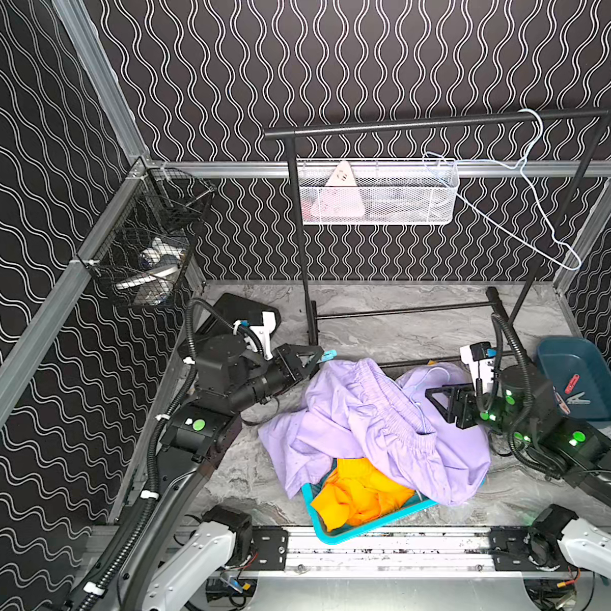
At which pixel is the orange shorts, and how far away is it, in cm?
(355, 492), 78.5 cm
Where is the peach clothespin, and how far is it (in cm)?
(562, 405), 94.3 cm
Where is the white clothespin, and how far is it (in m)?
(576, 399), 0.959 m
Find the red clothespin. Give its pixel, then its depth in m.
(574, 379), 0.977 m
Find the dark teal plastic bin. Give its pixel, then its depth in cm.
(561, 359), 105.4 cm
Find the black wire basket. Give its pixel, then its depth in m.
(138, 254), 0.856 m
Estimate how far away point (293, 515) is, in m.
0.807
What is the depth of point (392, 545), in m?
0.771
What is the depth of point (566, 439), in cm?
52.9
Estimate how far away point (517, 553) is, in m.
0.752
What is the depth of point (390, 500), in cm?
78.3
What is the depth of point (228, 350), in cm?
52.7
